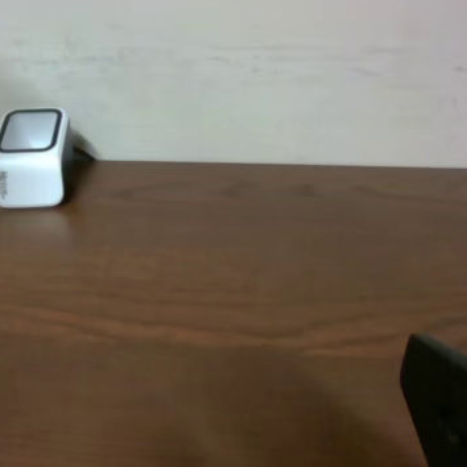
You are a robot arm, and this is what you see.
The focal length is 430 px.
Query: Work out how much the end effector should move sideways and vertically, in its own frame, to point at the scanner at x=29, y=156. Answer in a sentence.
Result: The alignment correction needed for the scanner at x=29, y=156 in the tool frame is 16.1 centimeters to the left and 5.3 centimeters down.
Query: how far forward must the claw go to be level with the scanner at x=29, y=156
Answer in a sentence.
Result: The remaining forward travel before the fingers are even with the scanner at x=29, y=156 is 38.9 centimeters.
